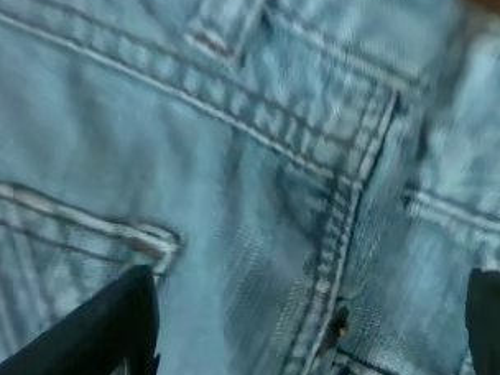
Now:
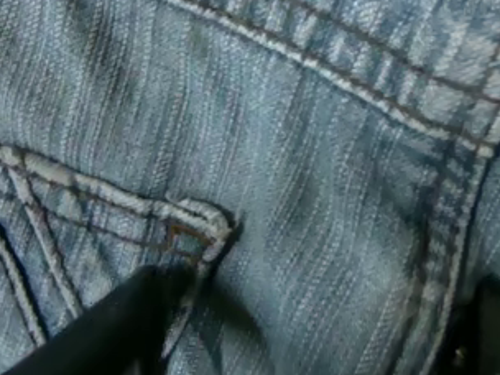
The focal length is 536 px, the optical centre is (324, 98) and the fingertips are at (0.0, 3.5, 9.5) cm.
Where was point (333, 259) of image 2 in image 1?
[253, 264]
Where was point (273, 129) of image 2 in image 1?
[213, 171]
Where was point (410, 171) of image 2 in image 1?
[309, 201]
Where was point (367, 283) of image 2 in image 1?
[277, 280]
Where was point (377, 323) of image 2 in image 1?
[284, 307]
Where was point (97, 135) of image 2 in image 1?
[79, 176]
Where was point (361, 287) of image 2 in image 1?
[273, 282]
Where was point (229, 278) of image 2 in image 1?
[175, 284]
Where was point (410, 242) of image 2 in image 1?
[307, 251]
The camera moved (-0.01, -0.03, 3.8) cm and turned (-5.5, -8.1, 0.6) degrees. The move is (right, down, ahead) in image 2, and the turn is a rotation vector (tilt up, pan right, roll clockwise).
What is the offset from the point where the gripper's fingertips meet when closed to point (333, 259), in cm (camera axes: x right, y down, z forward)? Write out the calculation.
Match in image 1: (253, 264)
Lens distortion: small
Corrected for the turn = (253, 264) rotated by (5.5, 8.1, -0.6) degrees = (331, 208)
Parallax in y = 208 − 259 = -51 px
Pixels from centre = 208 − 98 = 110 px
Depth = (focal length × move down − pixels from centre × move ahead) / parallax = (536 × (-0.03) − 110 × 3.8) / (-51) = (-16.08 − 418) / (-51) = -434.08 / (-51) = 8.5 cm
Right of the camera = (x − centre x) × depth / focal length = (333 − 324) × 8.5 / 536 = 0.1 cm
Down from the camera = (y − centre y) × depth / focal length = (259 − 98) × 8.5 / 536 = 2.6 cm
Offset = (right, down, depth) − fingertips = (0.1, 2.6, 8.5) − (0.0, 3.5, 9.5) = (0.1, -0.9, -1.0) cm
Between the fingers? maybe
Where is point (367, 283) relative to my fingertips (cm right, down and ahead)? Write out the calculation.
Match in image 1: (277, 280)
Lens distortion: small
Corrected for the turn = (277, 280) rotated by (5.5, 8.1, -0.6) degrees = (355, 224)
Parallax in y = 224 − 283 = -59 px
Pixels from centre = 224 − 98 = 126 px
Depth = (focal length × move down − pixels from centre × move ahead) / parallax = (536 × (-0.03) − 126 × 3.8) / (-59) = (-16.08 − 478.8) / (-59) = -494.88 / (-59) = 8.4 cm
Right of the camera = (x − centre x) × depth / focal length = (367 − 324) × 8.4 / 536 = 0.7 cm
Down from the camera = (y − centre y) × depth / focal length = (283 − 98) × 8.4 / 536 = 2.9 cm
Offset = (right, down, depth) − fingertips = (0.7, 2.9, 8.4) − (0.0, 3.5, 9.5) = (0.7, -0.6, -1.1) cm
Between the fingers? yes
